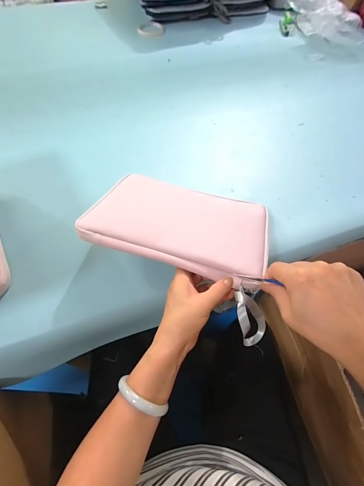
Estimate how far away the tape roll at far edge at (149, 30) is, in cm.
90.5
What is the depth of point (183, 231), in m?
0.415
